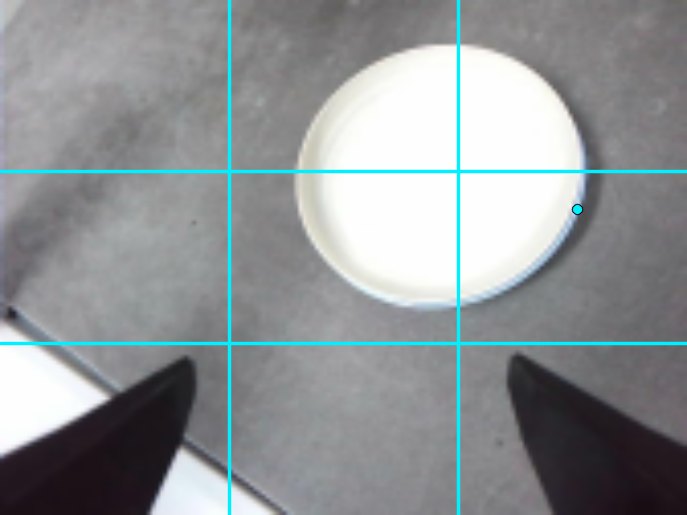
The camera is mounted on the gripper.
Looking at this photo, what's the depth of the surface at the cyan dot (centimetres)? 31.7 centimetres
